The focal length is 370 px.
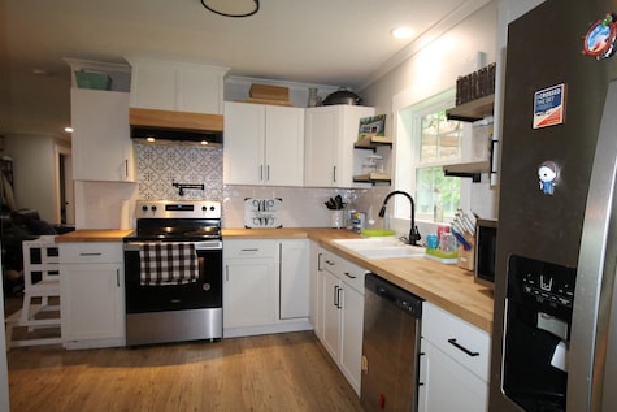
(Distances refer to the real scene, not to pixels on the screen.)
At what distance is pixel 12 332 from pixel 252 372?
226 centimetres

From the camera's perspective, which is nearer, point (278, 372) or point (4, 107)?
point (278, 372)

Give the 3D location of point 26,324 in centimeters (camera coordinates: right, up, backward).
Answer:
(-225, -96, -310)

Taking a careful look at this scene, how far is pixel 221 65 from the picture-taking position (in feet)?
11.3

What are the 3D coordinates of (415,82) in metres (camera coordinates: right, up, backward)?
(0.82, 0.94, -2.82)

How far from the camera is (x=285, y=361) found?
9.10 ft

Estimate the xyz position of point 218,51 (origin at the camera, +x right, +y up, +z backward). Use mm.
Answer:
(-713, 1247, -3137)

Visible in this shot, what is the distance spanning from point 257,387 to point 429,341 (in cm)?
146

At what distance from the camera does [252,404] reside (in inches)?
86.7

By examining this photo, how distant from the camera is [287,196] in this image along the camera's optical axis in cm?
396

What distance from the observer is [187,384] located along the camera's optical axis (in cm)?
247

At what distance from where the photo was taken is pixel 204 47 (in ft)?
10.1

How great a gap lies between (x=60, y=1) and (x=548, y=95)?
2.82 m

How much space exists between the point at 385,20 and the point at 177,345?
2.95 meters

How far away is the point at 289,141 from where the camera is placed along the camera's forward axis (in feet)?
11.9

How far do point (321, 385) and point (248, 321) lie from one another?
1.04 metres

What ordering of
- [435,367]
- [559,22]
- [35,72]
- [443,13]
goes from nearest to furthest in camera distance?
[559,22] → [435,367] → [443,13] → [35,72]

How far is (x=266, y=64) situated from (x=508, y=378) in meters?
3.16

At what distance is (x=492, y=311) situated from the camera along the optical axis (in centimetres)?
105

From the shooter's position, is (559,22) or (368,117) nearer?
(559,22)

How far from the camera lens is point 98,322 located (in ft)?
9.90

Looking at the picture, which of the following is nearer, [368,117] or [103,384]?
[103,384]

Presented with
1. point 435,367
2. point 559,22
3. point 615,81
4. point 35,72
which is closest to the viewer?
point 615,81
